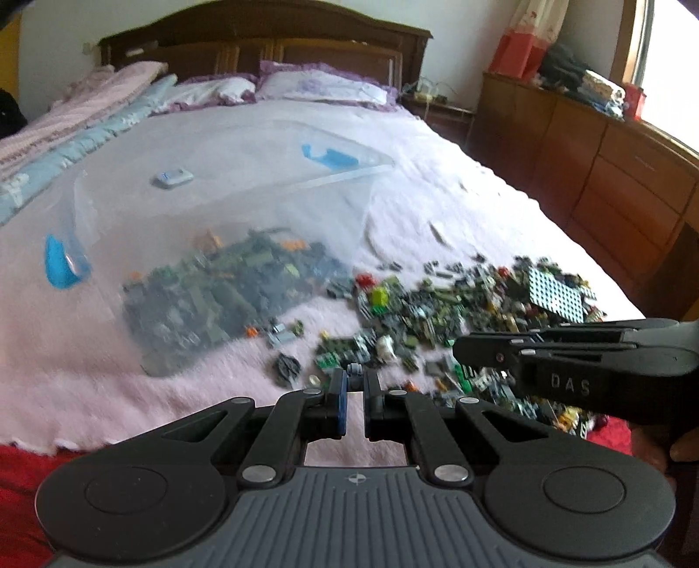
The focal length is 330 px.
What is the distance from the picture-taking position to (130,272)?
0.324 metres

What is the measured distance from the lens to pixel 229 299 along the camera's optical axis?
0.248 m

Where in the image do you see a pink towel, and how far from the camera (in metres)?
(109, 385), 0.216 metres

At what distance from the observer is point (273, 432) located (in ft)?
0.253

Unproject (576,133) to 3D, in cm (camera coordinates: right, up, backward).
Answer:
(104.8, 79.8, -115.4)

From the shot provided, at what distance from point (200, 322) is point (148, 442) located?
194 millimetres

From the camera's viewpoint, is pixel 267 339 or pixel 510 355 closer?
pixel 510 355

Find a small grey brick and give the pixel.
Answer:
(353, 369)

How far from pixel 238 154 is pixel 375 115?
82.9cm

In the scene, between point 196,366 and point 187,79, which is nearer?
point 196,366

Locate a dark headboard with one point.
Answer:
(262, 39)

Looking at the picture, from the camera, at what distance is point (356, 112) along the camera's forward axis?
1.266 metres

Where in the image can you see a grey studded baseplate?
(554, 292)

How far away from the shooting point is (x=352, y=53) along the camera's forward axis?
4.965ft

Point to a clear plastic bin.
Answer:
(219, 196)

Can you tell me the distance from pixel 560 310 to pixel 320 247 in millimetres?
293

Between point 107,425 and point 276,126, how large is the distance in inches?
38.17

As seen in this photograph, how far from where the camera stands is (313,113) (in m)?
1.124

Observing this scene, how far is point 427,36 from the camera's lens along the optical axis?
1.519 m

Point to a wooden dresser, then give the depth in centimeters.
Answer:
[611,174], 100.8 centimeters

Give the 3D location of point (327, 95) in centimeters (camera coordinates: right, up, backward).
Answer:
(-15.2, 103.6, -141.5)

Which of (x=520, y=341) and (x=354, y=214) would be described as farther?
(x=354, y=214)

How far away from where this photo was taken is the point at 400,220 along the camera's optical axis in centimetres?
49.6
